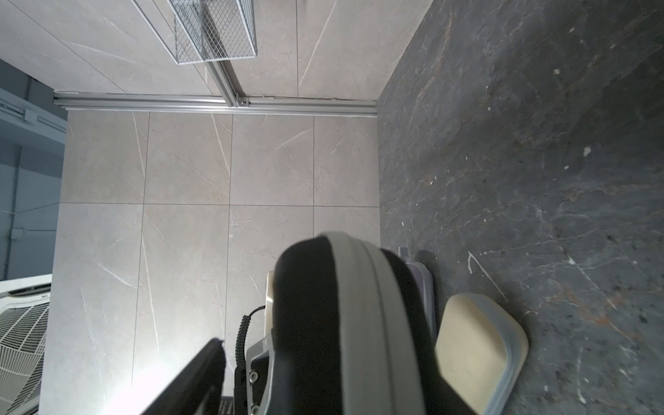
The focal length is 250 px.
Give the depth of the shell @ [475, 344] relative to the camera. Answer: Its depth is about 9.6 inches.
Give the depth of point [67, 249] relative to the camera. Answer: Its depth is about 25.0 inches.
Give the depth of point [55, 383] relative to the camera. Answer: Its depth is about 24.0 inches.
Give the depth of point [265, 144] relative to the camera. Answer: Its depth is about 28.6 inches.
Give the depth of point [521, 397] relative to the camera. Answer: Its depth is about 9.8 inches.
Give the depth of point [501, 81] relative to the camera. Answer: Its depth is about 10.7 inches.
